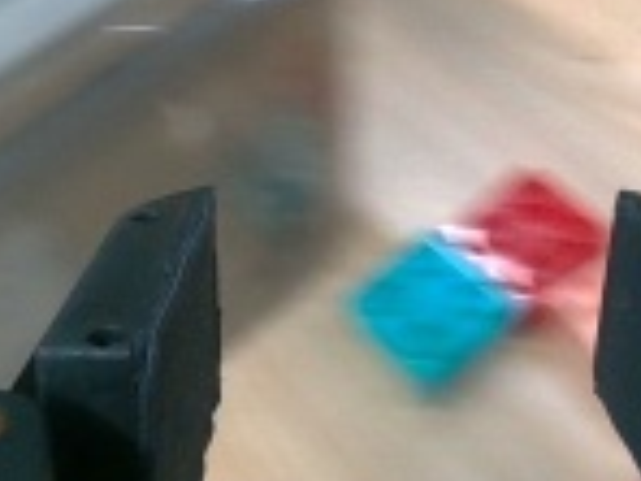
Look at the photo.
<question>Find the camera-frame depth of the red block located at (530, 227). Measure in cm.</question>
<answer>24.5 centimetres or so.</answer>
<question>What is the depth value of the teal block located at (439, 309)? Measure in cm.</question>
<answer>Around 23.7 centimetres.</answer>
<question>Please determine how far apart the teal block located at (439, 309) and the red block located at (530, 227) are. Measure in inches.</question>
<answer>~1.3 inches</answer>
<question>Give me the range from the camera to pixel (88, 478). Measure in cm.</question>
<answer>Depth: 7.3 centimetres.</answer>
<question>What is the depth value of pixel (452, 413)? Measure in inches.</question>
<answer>Maybe 9.6 inches.</answer>
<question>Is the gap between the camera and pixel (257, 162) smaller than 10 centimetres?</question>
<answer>No.</answer>
